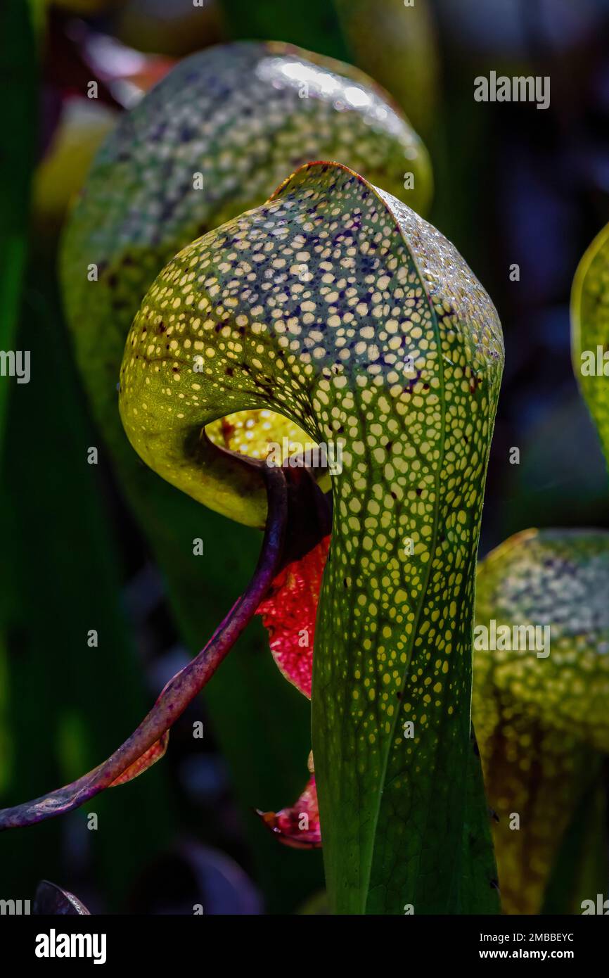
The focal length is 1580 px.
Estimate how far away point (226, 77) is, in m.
0.276
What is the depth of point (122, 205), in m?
0.276
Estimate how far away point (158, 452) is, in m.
0.230
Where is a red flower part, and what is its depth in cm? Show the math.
Location: (295, 614)
Endpoints: (287, 679), (325, 538)
Span in pixels = sqrt((325 - 287)**2 + (679 - 538)**2) = 146 px
Real span ~ 2.2 cm
Depth = focal length * real span / span in pixels = 1580 * 2.2 / 146 = 23.8 cm
